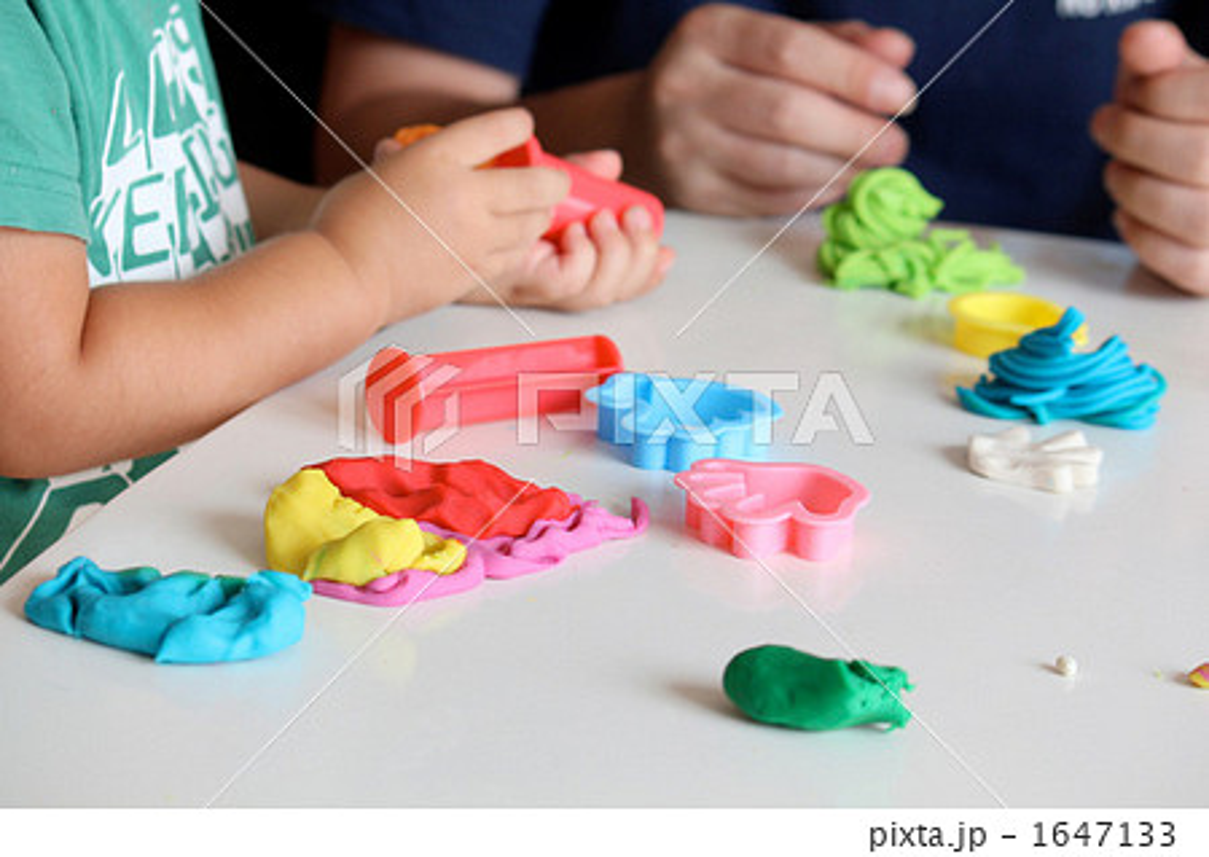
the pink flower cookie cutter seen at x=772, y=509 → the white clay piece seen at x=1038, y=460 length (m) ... 0.12
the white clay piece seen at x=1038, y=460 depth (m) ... 0.76
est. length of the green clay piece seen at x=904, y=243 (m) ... 0.10
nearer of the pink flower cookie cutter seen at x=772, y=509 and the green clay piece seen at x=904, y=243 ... pink flower cookie cutter
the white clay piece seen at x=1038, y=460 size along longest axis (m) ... 0.05
